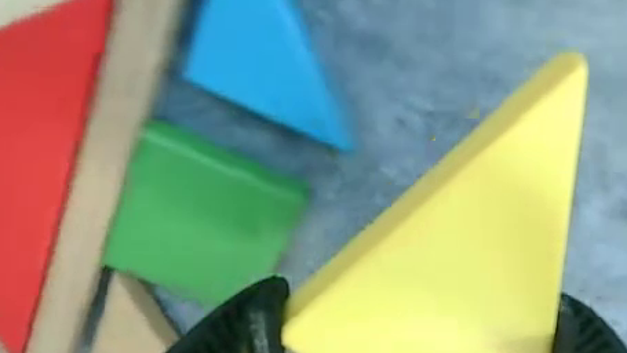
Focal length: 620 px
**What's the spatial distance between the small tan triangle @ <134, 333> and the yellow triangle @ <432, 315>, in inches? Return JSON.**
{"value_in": 3.1}

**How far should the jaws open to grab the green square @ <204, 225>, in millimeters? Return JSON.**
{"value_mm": 35}

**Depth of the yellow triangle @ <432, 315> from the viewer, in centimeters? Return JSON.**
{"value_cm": 10.4}

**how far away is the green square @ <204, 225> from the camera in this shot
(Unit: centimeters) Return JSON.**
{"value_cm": 13.1}

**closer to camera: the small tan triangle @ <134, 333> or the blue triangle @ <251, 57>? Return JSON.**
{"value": "blue triangle"}

